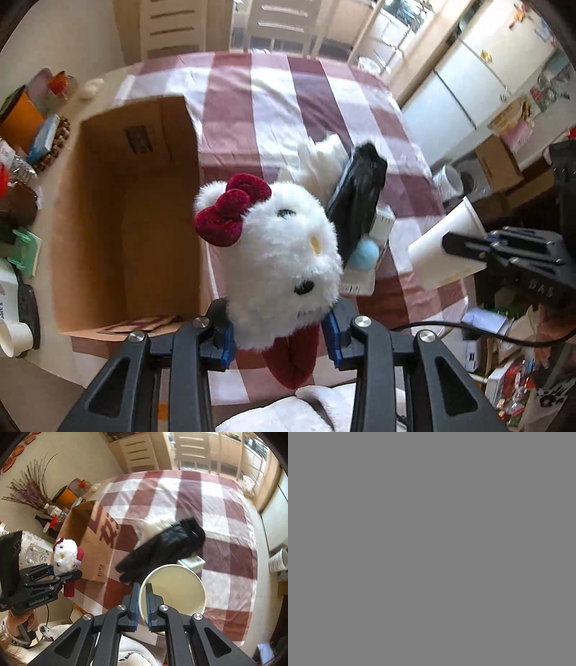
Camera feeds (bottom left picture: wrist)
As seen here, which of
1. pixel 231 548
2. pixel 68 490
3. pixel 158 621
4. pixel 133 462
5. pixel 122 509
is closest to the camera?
pixel 158 621

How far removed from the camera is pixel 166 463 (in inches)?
32.40

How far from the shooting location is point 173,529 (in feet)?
0.797

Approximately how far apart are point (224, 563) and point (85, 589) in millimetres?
499

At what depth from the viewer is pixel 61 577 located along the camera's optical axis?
0.147 meters

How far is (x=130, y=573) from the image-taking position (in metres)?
0.237

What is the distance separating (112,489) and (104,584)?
513 millimetres

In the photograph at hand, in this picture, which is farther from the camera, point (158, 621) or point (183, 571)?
point (183, 571)

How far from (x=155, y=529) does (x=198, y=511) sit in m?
0.221

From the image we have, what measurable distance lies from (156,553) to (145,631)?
23.7 cm

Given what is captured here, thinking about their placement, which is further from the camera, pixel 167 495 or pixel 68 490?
pixel 68 490

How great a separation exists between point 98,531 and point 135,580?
0.175 meters

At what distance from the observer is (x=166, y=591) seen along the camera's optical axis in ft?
0.508

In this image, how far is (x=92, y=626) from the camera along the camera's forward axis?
6.2cm

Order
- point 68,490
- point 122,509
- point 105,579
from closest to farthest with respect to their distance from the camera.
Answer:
point 105,579 < point 122,509 < point 68,490

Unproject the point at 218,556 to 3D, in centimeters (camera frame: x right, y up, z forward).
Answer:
(22.6, 0.1, 28.0)

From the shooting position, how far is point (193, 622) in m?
0.063

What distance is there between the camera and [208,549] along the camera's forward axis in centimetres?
29.6

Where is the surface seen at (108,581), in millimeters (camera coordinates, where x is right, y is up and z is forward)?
(-121, -88, 364)

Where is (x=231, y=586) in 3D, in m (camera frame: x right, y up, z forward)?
(0.257, -0.088, 0.240)

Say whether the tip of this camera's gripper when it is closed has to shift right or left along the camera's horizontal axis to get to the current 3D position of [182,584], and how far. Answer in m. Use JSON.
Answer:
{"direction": "right", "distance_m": 0.056}

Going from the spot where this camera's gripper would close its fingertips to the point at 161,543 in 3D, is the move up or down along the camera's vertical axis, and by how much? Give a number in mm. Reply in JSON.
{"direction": "up", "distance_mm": 63}

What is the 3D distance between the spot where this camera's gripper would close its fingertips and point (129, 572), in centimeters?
11.1

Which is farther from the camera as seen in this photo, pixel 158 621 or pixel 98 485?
pixel 98 485

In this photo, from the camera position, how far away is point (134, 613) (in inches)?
3.09

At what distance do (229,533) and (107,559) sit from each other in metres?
0.430

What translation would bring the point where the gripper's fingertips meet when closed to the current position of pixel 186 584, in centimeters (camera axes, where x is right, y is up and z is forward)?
(6.2, -0.4, 2.0)
